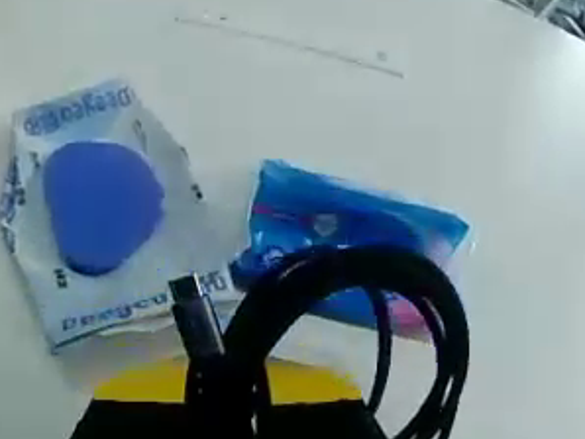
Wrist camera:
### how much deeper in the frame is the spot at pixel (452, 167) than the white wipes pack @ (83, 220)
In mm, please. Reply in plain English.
The spot at pixel (452, 167) is 113 mm farther back.

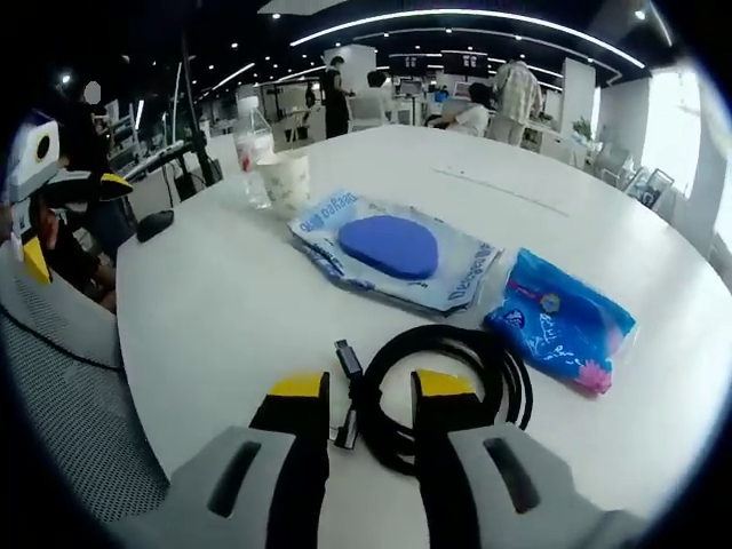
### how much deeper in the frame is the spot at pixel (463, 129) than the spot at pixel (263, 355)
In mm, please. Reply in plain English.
The spot at pixel (463, 129) is 1786 mm farther back.

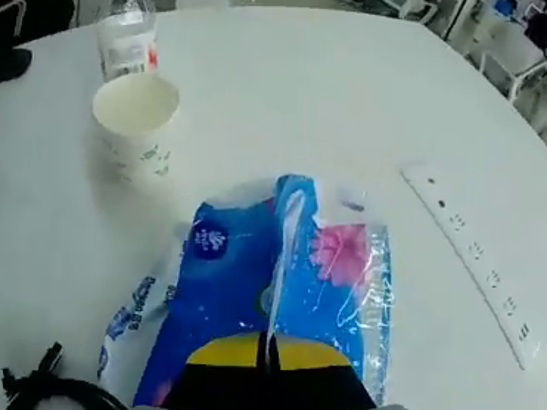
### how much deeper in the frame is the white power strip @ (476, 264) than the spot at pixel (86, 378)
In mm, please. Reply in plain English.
The white power strip @ (476, 264) is 133 mm farther back.

